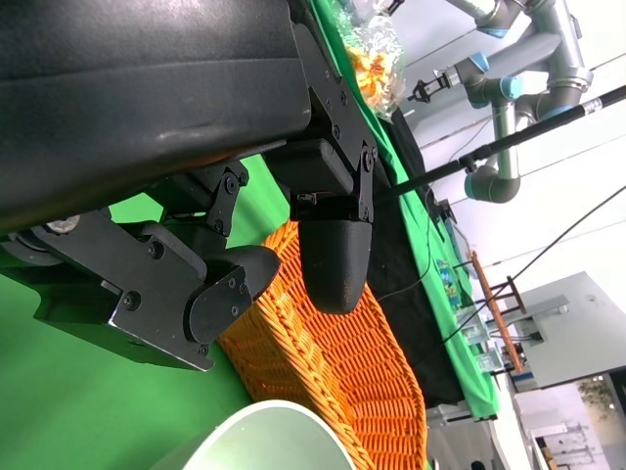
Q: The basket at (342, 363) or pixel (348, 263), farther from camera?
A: basket at (342, 363)
